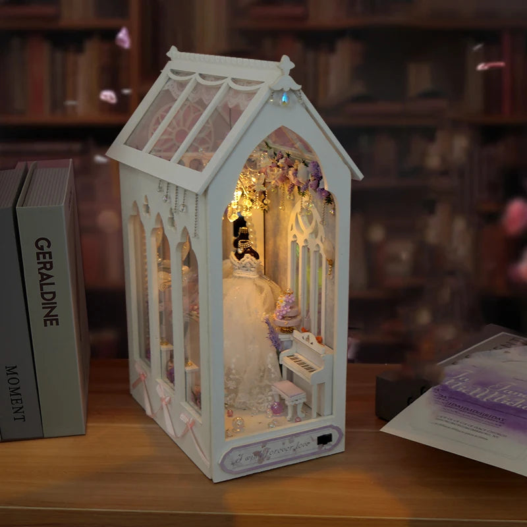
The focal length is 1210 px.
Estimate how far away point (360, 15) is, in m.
0.917
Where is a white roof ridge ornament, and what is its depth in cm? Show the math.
Pixel: (221, 60)
Edges: (166, 53), (278, 66)
Apparent span = √((278 - 166)² + (66 - 53)²) = 113 px
True span ≈ 7.0 cm
Distance from the camera = focal length · true span / apparent span = 1210 · 7.0 / 113 = 75.0 cm
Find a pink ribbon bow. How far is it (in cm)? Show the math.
Pixel: (165, 410)
Edges: (159, 383), (172, 437)
Apparent span = √((172 - 159)² + (437 - 383)²) = 56 px
True span ≈ 3.6 cm
Distance from the camera = focal length · true span / apparent span = 1210 · 3.6 / 56 = 77.8 cm
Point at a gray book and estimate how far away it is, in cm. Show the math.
Pixel: (56, 296)
Edges: (46, 161), (66, 434)
Apparent span = √((66 - 46)² + (434 - 161)²) = 274 px
True span ≈ 17.4 cm
Distance from the camera = focal length · true span / apparent span = 1210 · 17.4 / 274 = 76.8 cm
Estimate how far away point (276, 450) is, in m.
0.744
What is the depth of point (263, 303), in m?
0.819
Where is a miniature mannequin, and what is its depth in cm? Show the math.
Pixel: (248, 332)
Edges: (246, 240), (251, 408)
Apparent span = √((251 - 246)² + (408 - 240)²) = 168 px
True span ≈ 11.3 cm
Distance from the camera = focal length · true span / apparent span = 1210 · 11.3 / 168 = 81.4 cm
